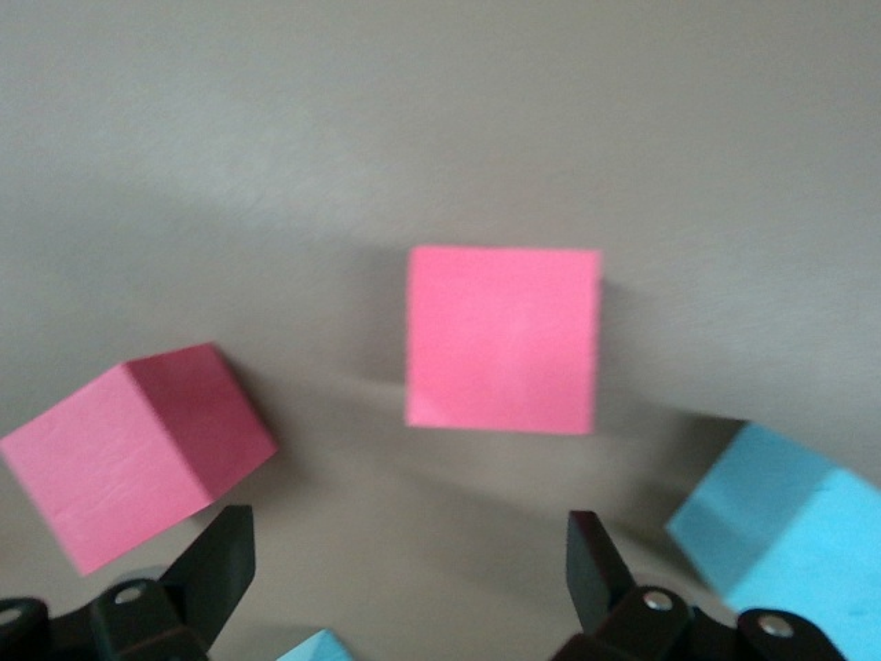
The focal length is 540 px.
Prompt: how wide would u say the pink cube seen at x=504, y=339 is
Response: 5.8 centimeters

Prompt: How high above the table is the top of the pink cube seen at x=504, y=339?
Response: 6.6 centimeters

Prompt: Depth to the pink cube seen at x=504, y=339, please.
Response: 16.6 centimeters

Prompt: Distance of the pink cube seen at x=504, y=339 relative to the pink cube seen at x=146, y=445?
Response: 12.9 centimeters

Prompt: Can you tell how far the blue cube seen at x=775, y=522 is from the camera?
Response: 17.8 centimeters

